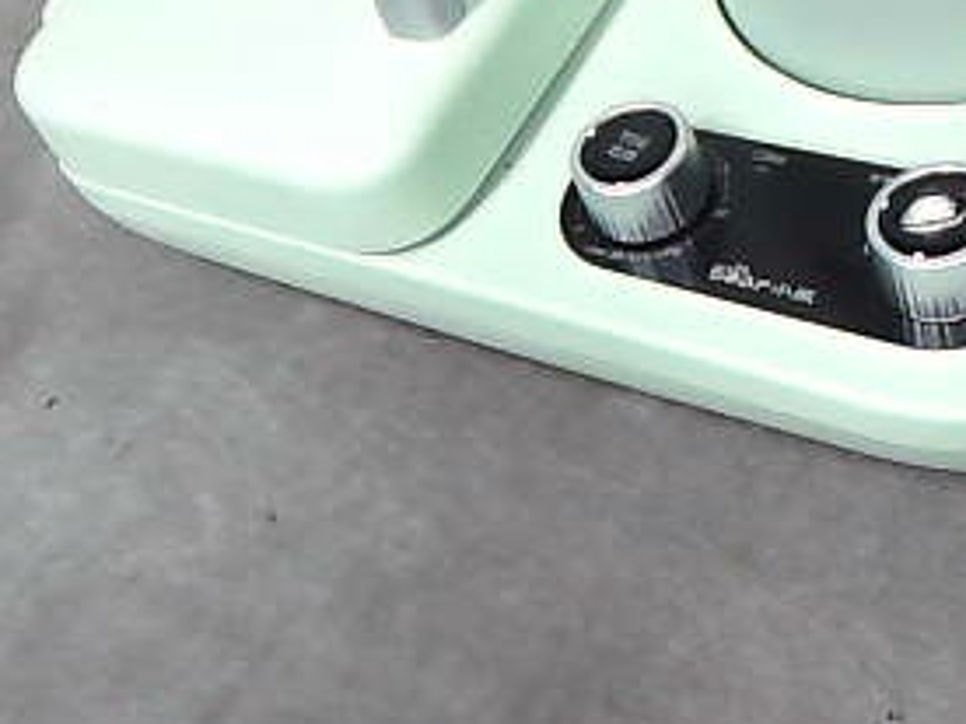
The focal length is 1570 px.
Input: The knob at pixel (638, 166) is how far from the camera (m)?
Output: Maybe 0.408 m.
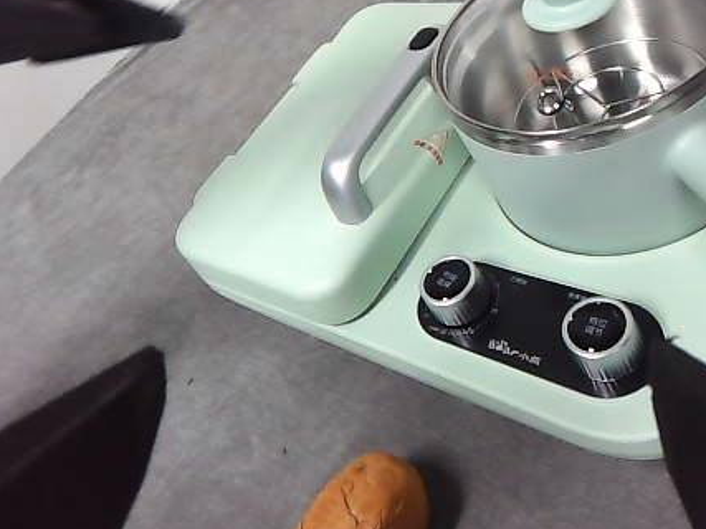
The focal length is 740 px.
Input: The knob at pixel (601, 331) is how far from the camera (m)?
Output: Maybe 0.341 m.
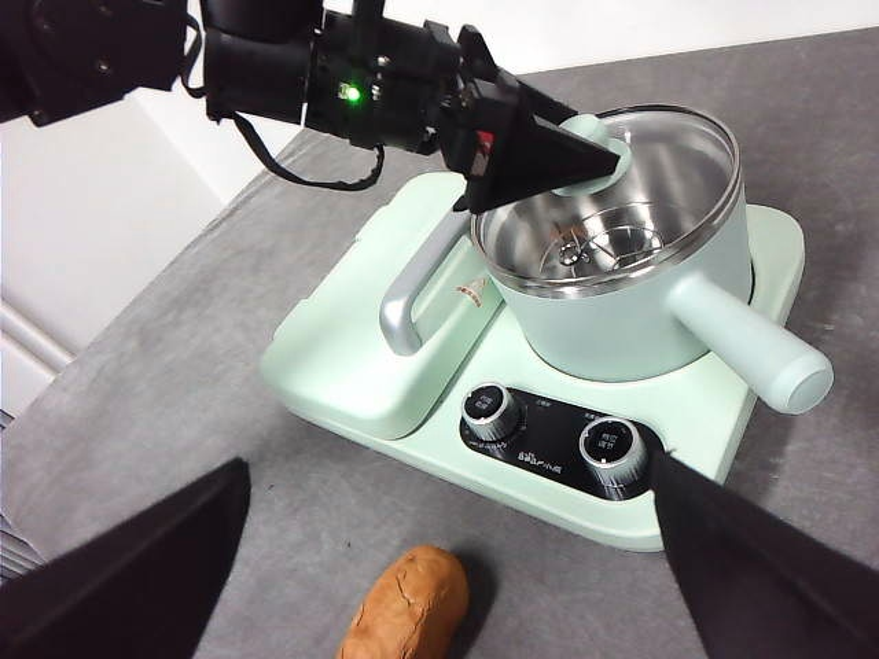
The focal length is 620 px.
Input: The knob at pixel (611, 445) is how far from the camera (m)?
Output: Maybe 0.341 m.
